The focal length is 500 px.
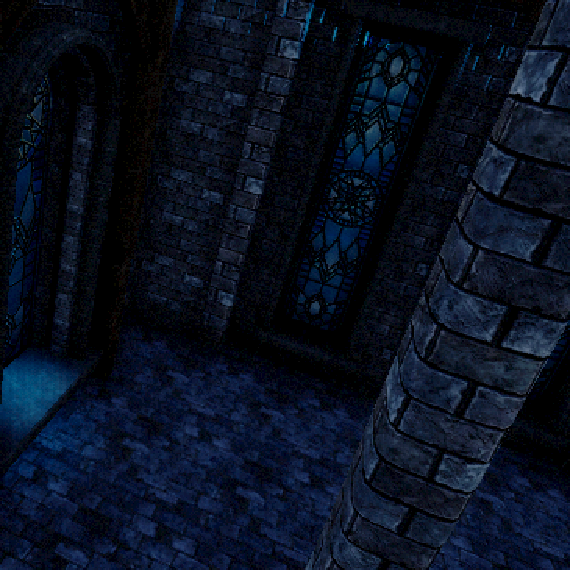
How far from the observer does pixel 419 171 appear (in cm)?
697

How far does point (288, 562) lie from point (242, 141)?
515 centimetres

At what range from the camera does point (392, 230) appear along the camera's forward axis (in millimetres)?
7405

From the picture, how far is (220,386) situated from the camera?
307 inches

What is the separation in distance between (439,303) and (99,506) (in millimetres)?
4686

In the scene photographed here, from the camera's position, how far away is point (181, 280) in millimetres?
8138

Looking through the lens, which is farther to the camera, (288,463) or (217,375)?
(217,375)

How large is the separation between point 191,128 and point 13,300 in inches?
136

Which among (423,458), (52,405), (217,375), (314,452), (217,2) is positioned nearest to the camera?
(423,458)

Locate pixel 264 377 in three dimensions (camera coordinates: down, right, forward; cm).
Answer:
(141, -40, 834)

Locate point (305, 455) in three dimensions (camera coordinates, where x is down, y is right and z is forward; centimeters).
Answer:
(220, 19, 719)

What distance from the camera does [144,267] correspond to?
8146 millimetres

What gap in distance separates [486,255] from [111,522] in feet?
16.1

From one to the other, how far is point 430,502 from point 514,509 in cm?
551

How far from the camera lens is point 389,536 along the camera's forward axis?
3.02m

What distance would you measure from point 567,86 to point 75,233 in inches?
193

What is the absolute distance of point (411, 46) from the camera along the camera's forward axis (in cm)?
662

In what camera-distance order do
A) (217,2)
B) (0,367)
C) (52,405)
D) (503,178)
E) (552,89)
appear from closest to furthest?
(552,89)
(503,178)
(0,367)
(52,405)
(217,2)

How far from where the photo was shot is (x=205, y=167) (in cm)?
726

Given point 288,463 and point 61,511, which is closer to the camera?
point 61,511

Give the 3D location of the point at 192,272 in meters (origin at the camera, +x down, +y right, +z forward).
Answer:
(-0.24, -1.53, 8.04)

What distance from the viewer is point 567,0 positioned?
195 centimetres

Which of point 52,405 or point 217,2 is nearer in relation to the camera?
point 52,405
